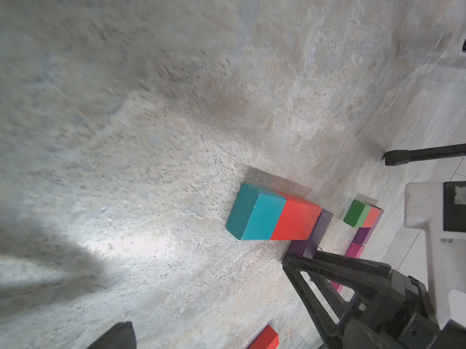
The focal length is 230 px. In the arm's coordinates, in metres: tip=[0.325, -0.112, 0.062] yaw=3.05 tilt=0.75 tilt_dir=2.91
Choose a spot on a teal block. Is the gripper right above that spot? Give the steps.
Teal block: at (257, 208)
Spot straight below the gripper: (180, 262)
Offset right in the image ~ 0.043 m
Offset up in the image ~ 0.021 m
Image right, in the arm's axes = (cos(yaw), sin(yaw)) = (cos(3.05), sin(3.05)) = (-0.996, 0.091)
Image up, in the arm's axes = (-sin(yaw), cos(yaw)) = (-0.091, -0.996)
Move = offset right * image right + offset up * image up = 0.043 * (-0.996, 0.091) + 0.021 * (-0.091, -0.996) = (-0.045, -0.017) m
New position = tip + move = (0.325, -0.112) + (-0.045, -0.017) = (0.280, -0.129) m
Distance to move = sqrt((-0.045)**2 + (-0.017)**2) = 0.048 m
Lined up (within 0.02 m)? 0.048 >= 0.02, so no
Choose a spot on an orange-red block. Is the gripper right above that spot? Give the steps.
Orange-red block: at (300, 212)
Spot straight below the gripper: (180, 262)
Offset right in the image ~ 0.086 m
Offset up in the image ~ -0.001 m
Image right, in the arm's axes = (cos(yaw), sin(yaw)) = (cos(3.05), sin(3.05)) = (-0.996, 0.091)
Image up, in the arm's axes = (-sin(yaw), cos(yaw)) = (-0.091, -0.996)
Move = offset right * image right + offset up * image up = 0.086 * (-0.996, 0.091) + (-0.001) * (-0.091, -0.996) = (-0.086, 0.009) m
New position = tip + move = (0.325, -0.112) + (-0.086, 0.009) = (0.239, -0.103) m
Distance to move = sqrt((-0.086)**2 + 0.009**2) = 0.086 m
Lined up (within 0.02 m)? 0.086 >= 0.02, so no
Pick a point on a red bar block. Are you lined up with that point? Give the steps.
Red bar block: at (264, 345)
Spot straight below the gripper: (180, 262)
Offset right in the image ~ 0.070 m
Offset up in the image ~ -0.163 m
Image right, in the arm's axes = (cos(yaw), sin(yaw)) = (cos(3.05), sin(3.05)) = (-0.996, 0.091)
Image up, in the arm's axes = (-sin(yaw), cos(yaw)) = (-0.091, -0.996)
Move = offset right * image right + offset up * image up = 0.070 * (-0.996, 0.091) + (-0.163) * (-0.091, -0.996) = (-0.055, 0.169) m
New position = tip + move = (0.325, -0.112) + (-0.055, 0.169) = (0.270, 0.057) m
Distance to move = sqrt((-0.055)**2 + 0.169**2) = 0.178 m
Lined up (within 0.02 m)? 0.178 >= 0.02, so no
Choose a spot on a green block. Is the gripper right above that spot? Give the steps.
Green block: at (359, 210)
Spot straight below the gripper: (180, 262)
Offset right in the image ~ 0.226 m
Offset up in the image ~ -0.065 m (as if seen from straight overhead; perspective puts the point's pixel above the landing spot)
Image right, in the arm's axes = (cos(yaw), sin(yaw)) = (cos(3.05), sin(3.05)) = (-0.996, 0.091)
Image up, in the arm's axes = (-sin(yaw), cos(yaw)) = (-0.091, -0.996)
Move = offset right * image right + offset up * image up = 0.226 * (-0.996, 0.091) + (-0.065) * (-0.091, -0.996) = (-0.219, 0.085) m
New position = tip + move = (0.325, -0.112) + (-0.219, 0.085) = (0.106, -0.027) m
Distance to move = sqrt((-0.219)**2 + 0.085**2) = 0.235 m
Lined up (within 0.02 m)? 0.235 >= 0.02, so no
